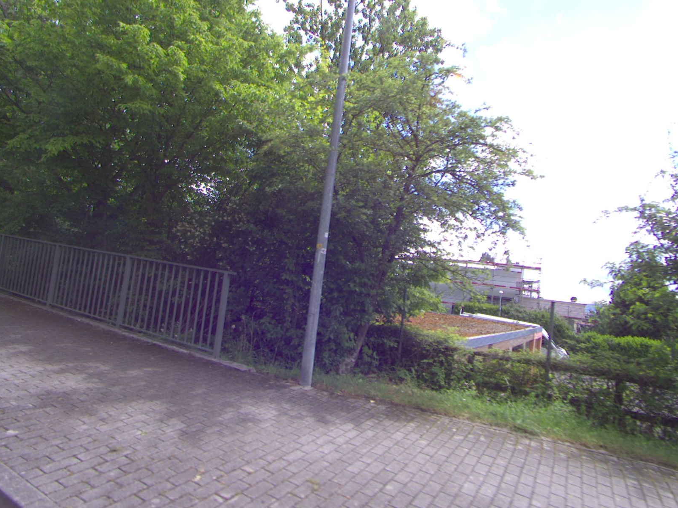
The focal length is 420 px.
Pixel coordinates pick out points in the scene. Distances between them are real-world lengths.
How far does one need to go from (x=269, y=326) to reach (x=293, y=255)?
1916 millimetres

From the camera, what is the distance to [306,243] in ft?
24.7

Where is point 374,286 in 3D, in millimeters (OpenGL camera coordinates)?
(532, -468, -6218)

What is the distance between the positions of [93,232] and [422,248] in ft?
23.3

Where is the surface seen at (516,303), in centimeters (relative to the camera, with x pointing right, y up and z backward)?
(1673, -455, -3937)

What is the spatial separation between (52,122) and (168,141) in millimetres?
1708

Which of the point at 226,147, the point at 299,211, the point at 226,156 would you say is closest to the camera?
the point at 299,211

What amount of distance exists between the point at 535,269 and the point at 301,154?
3847cm

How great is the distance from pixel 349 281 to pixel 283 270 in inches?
49.4

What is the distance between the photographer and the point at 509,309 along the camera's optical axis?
3211 centimetres

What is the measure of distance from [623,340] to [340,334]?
1189 inches

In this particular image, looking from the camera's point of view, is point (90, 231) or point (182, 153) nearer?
point (182, 153)

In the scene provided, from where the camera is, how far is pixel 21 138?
21.1 feet

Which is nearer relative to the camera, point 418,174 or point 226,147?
point 418,174

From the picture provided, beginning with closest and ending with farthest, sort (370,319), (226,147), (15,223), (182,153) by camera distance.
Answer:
1. (370,319)
2. (226,147)
3. (182,153)
4. (15,223)

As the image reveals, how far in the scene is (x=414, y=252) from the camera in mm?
7128

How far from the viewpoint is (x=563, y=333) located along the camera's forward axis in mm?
29792

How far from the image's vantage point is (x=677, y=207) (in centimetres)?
522

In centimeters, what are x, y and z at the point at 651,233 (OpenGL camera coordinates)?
(377, 23, -504)

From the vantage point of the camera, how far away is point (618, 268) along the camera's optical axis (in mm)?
5920

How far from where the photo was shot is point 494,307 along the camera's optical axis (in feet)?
106

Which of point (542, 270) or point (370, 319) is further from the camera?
point (542, 270)

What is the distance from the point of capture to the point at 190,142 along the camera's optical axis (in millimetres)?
8439
